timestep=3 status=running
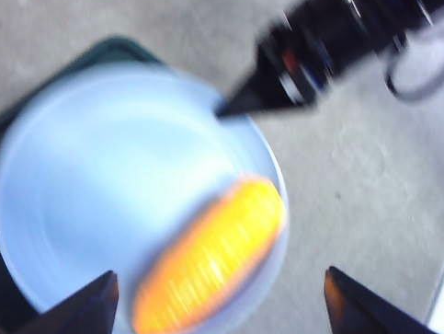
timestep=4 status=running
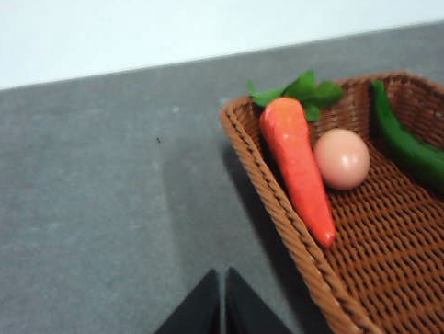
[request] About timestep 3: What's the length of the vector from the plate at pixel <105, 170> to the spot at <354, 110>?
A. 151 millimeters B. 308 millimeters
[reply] B.
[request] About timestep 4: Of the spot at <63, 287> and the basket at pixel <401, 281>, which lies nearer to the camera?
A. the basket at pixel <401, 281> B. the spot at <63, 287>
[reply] A.
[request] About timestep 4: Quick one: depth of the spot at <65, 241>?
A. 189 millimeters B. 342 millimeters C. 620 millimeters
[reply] B.
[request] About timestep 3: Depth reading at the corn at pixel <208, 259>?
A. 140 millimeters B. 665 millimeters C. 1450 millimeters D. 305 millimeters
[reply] D.
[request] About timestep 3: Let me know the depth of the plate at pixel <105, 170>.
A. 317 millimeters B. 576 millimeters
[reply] A.
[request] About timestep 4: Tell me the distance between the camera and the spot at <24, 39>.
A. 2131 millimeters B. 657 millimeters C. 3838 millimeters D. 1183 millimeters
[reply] B.
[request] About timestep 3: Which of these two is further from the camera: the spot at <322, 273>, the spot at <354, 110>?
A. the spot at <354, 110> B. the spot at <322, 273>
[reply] A.
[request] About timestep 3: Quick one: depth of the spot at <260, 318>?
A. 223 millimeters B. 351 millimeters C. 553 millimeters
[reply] B.
